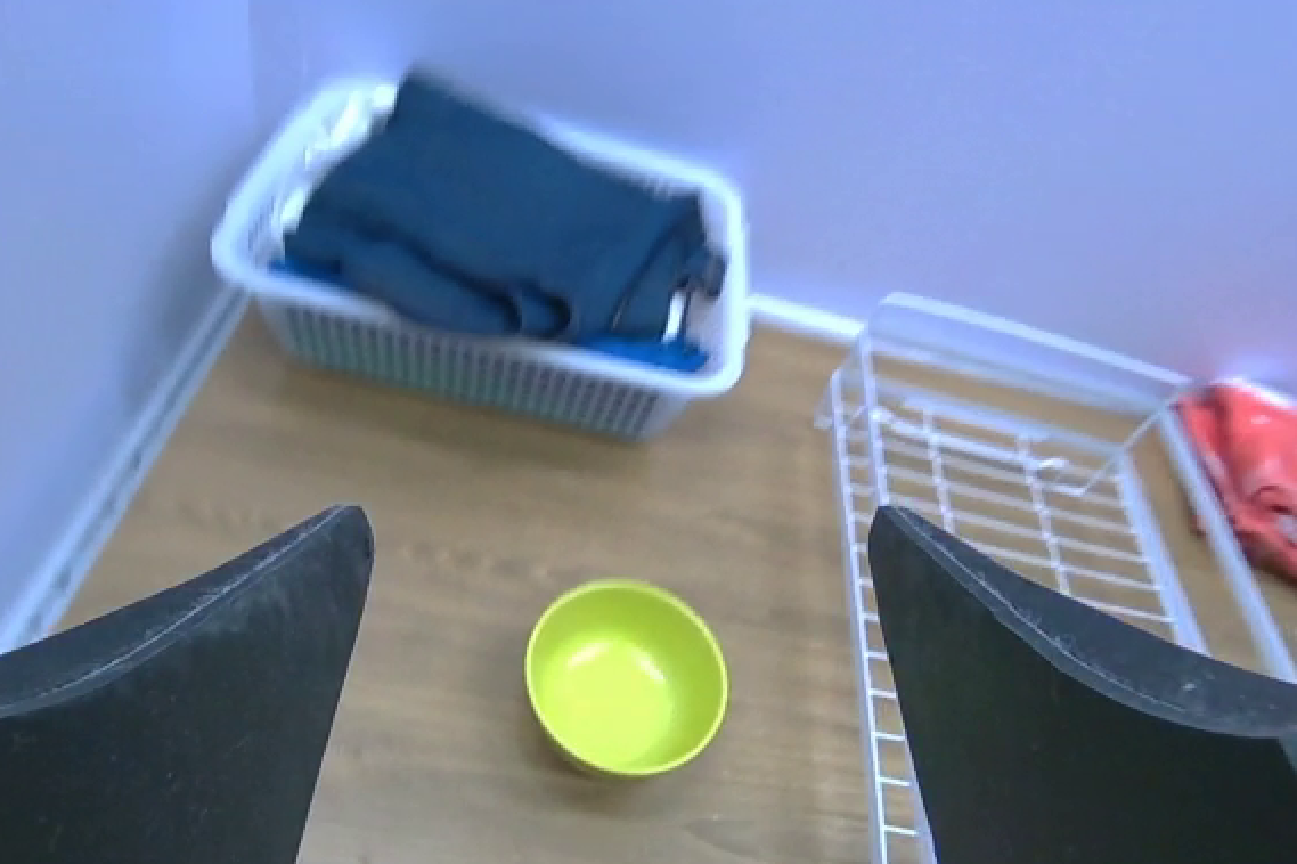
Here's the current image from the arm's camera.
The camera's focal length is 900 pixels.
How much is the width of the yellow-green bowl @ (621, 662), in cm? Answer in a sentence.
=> The yellow-green bowl @ (621, 662) is roughly 11.1cm across.
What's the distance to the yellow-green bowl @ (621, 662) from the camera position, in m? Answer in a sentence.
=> The yellow-green bowl @ (621, 662) lies at roughly 0.532m from the camera.
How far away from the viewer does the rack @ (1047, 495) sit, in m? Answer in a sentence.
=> In camera coordinates, the rack @ (1047, 495) has a depth of 0.757m.
